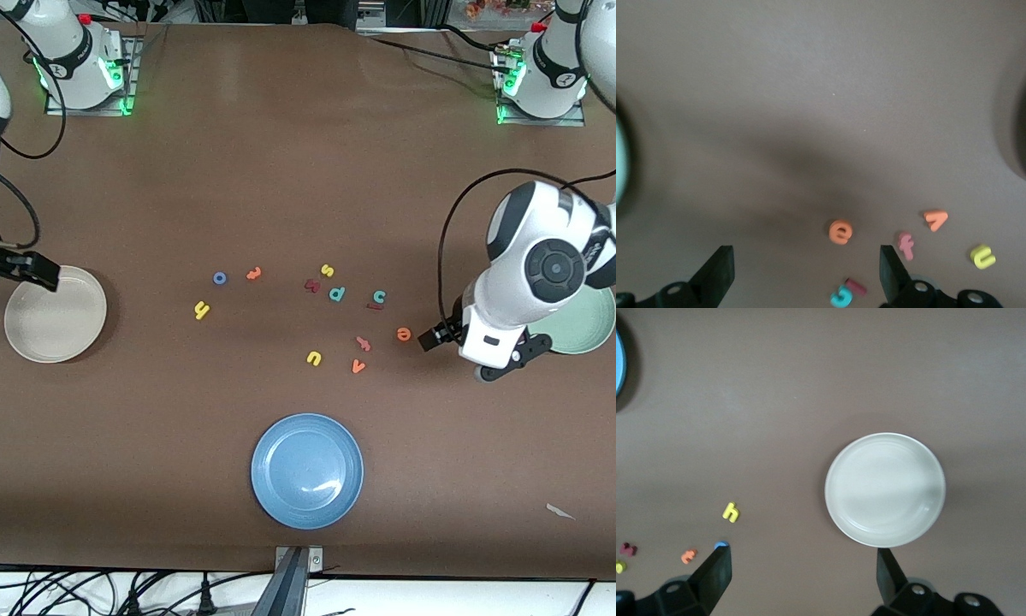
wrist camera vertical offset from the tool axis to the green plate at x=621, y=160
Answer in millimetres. 52 millimeters up.
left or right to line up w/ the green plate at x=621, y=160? Left.
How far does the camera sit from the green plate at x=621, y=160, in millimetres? 234 millimeters.
